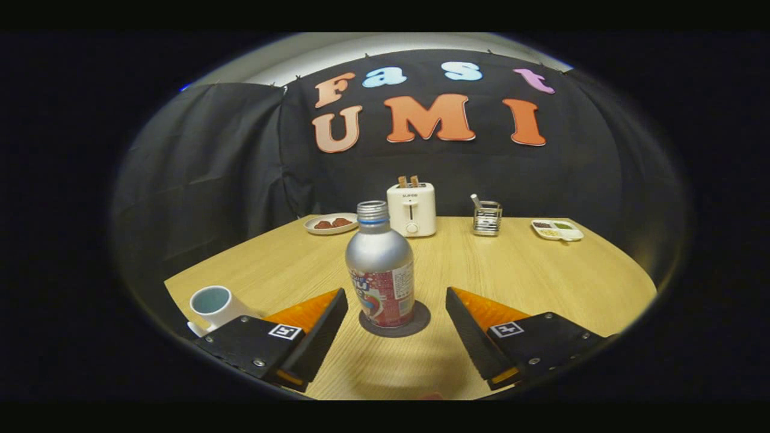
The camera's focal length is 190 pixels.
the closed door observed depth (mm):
Closed door not found.
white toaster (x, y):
(411, 208)
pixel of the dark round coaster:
(420, 319)
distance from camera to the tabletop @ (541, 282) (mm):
276
